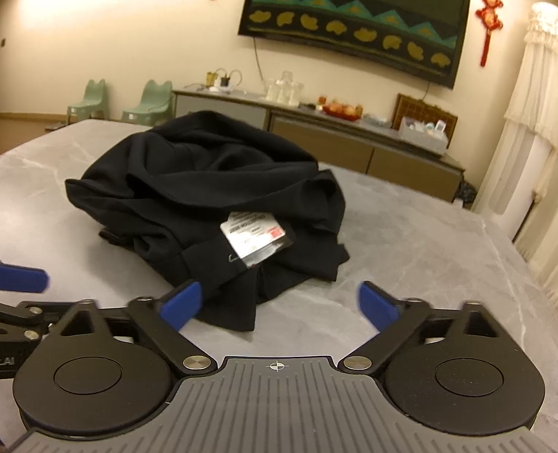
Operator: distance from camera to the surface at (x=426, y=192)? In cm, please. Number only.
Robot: 145.5
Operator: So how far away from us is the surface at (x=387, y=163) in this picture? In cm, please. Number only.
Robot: 143.7
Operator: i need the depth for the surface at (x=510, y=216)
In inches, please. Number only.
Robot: 54.2
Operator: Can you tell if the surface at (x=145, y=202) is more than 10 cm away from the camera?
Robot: yes
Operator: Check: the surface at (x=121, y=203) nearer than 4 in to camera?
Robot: no
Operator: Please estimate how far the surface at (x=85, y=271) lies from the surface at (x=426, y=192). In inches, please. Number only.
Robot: 65.0
